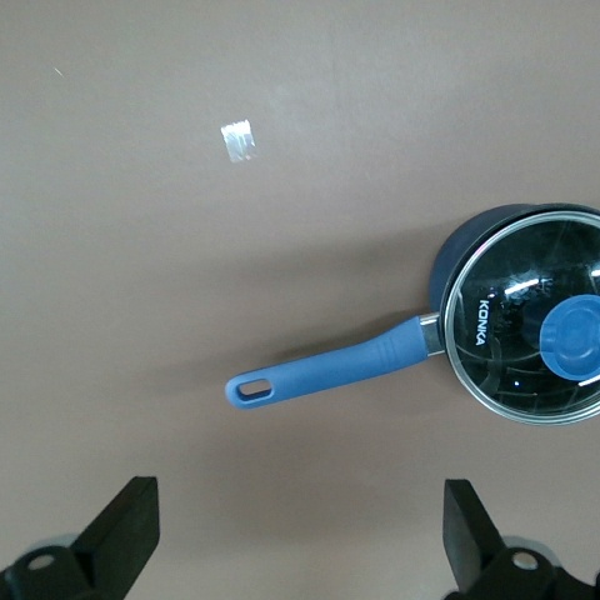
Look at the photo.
Question: Which side of the lid, left or right, should a spoon go if it must sit between the lid and the blue handle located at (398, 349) in the picture?
Answer: left

Question: If a reach ended at the lid instead of the blue handle, which way must the arm go to fix it, right or left?
Answer: left

Question: Should someone who says the blue knob appears left of the gripper in the wrist camera view be corrected?
Answer: yes

